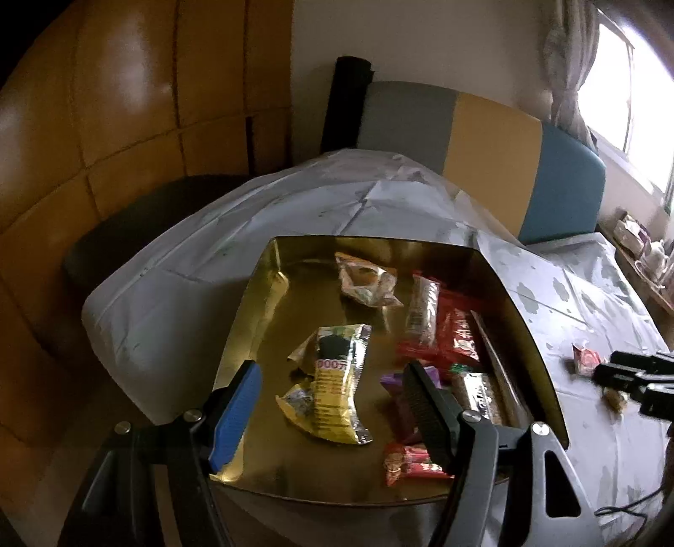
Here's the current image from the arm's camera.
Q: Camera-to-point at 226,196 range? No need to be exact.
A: approx. 53 centimetres
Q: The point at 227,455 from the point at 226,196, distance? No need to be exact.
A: approx. 58 centimetres
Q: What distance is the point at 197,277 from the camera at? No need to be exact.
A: approx. 32 centimetres
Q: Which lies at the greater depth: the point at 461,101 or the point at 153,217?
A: the point at 461,101
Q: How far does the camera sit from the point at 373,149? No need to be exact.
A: approx. 93 centimetres
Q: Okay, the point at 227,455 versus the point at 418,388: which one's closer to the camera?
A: the point at 227,455
